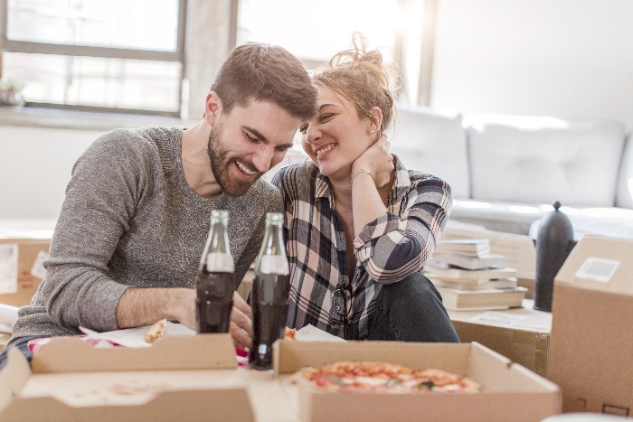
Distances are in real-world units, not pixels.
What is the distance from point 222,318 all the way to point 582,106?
426cm

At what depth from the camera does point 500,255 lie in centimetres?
242

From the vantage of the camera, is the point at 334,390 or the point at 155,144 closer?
the point at 334,390

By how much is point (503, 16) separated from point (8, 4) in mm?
3056

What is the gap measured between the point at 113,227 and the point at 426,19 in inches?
153

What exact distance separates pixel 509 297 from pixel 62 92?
330 centimetres

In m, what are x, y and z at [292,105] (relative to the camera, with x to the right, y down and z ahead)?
(-0.05, -0.21, 1.50)

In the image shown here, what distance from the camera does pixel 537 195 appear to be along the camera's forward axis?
4.34 metres

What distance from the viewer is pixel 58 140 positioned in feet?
14.0

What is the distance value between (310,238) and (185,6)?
323 cm

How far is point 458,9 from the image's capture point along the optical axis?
4.93 m

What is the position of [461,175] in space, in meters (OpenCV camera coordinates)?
(0.83, -0.20, 4.32)

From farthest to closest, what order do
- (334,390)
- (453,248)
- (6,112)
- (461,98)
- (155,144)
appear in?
(461,98), (6,112), (453,248), (155,144), (334,390)

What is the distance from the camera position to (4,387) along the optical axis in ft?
2.79

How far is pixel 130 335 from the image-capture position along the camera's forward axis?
123 cm

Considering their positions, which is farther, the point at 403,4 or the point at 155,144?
the point at 403,4

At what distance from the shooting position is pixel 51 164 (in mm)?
4238

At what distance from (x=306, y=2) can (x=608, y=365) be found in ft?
13.7

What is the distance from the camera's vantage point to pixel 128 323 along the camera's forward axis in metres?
1.30

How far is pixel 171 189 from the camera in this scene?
1.56m

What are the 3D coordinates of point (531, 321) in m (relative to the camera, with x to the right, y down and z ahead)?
(0.56, 0.29, 1.99)

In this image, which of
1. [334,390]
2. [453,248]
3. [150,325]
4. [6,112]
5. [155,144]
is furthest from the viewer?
[6,112]
